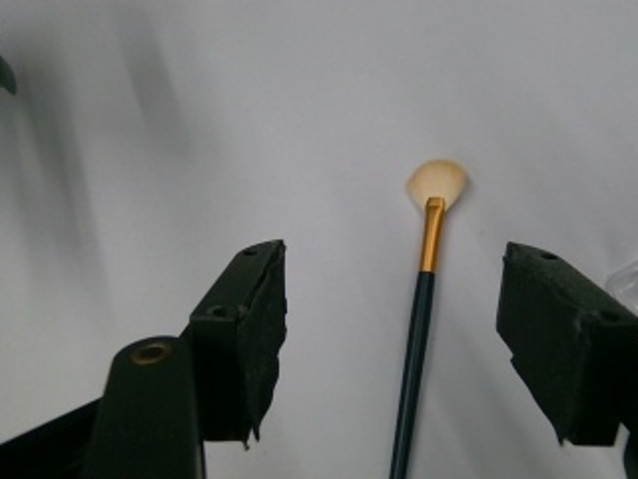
Tell me if the point at column 385, row 416 is farther away than the point at column 605, row 394.
yes

Tell me if the brush handle at column 413, row 350 is farther away than the point at column 300, row 150.
no

Tell me if the point at column 441, row 396 is farther away than the point at column 184, row 140.
no

Find the distance between the point at column 531, row 66 and the camera. In cm, please.
about 21.1 cm

